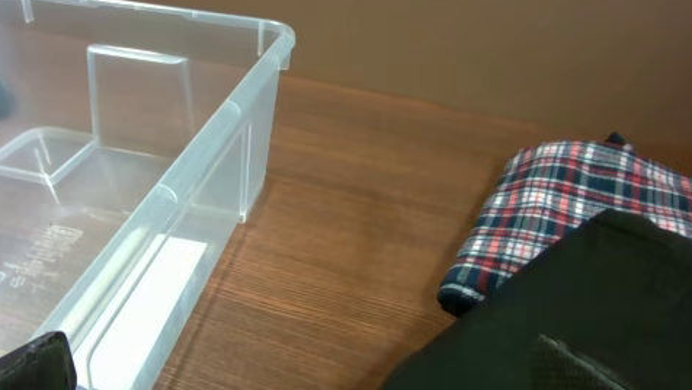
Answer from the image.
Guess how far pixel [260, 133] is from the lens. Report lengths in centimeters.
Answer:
~34.2 cm
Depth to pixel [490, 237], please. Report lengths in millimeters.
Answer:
~359 mm
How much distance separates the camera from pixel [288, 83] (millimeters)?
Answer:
~608 mm
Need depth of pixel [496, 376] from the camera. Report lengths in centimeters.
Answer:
~23.1 cm
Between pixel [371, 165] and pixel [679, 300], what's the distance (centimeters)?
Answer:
~28.1 cm
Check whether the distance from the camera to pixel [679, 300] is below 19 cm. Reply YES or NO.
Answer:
NO
